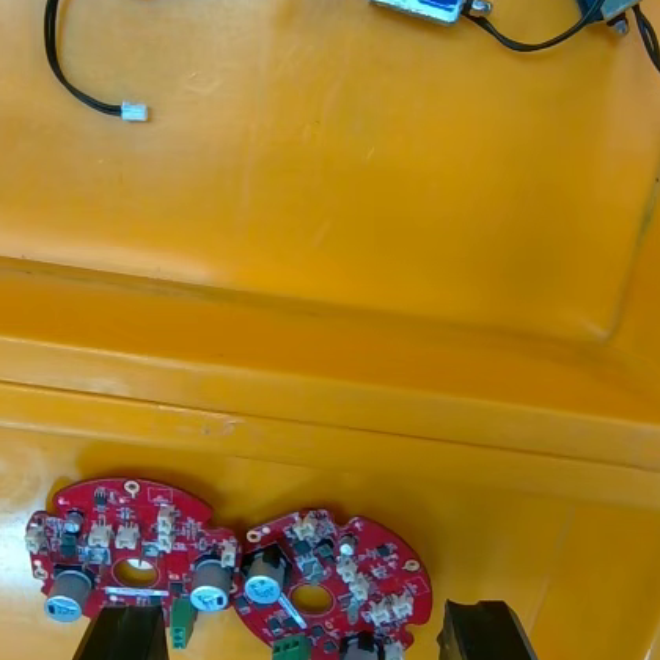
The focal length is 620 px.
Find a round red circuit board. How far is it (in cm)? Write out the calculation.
Position in the image: (128, 541)
Edge pixels: (25, 540), (238, 557)
Size in the image = √((238 - 25)² + (557 - 540)²) = 214 px
Physical size ≈ 8.9 cm
Depth = focal length × physical size / size in the image = 620 × 8.9 / 214 = 25.8 cm
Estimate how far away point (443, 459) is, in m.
0.192
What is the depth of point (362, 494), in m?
0.268
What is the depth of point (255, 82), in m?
0.216
